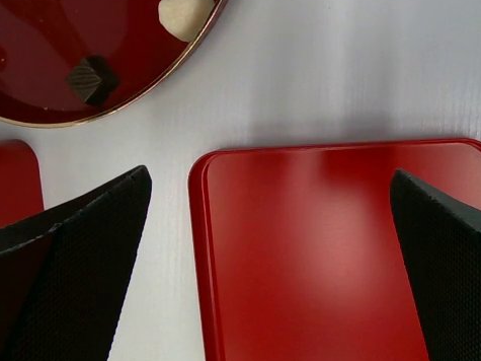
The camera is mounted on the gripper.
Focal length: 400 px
> To get my fingers lined up with the chocolate at 187,13, which way and how far do I move sideways?
Left 5.1 centimeters.
> how far till the fingertips are even with the chocolate at 187,13
~12.4 centimeters.
